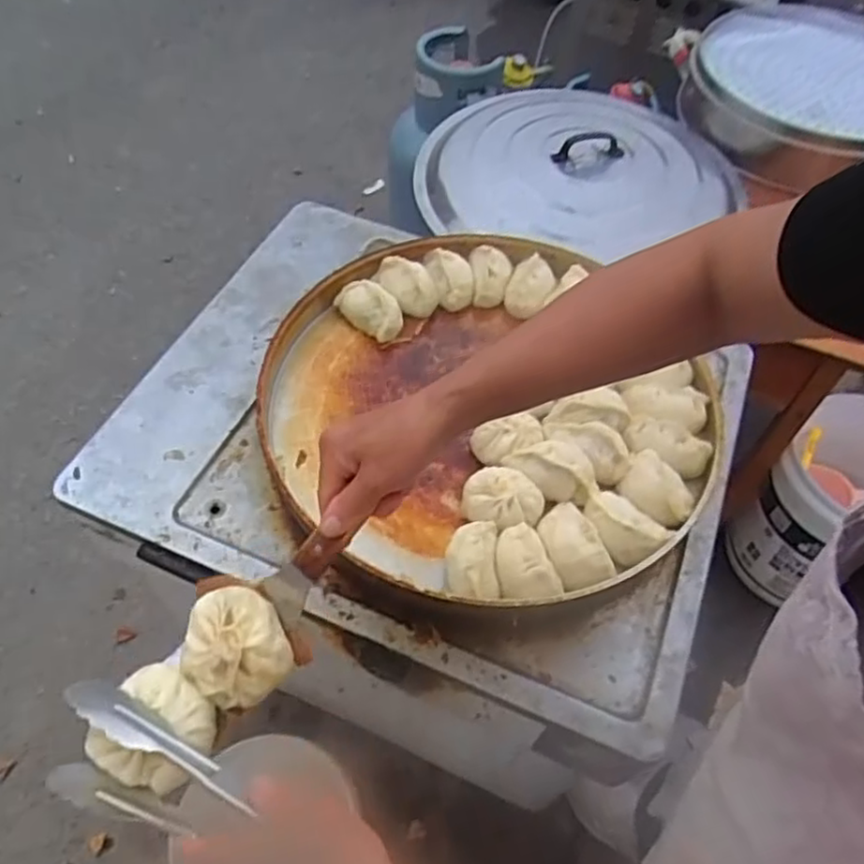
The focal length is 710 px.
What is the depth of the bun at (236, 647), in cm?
51.7
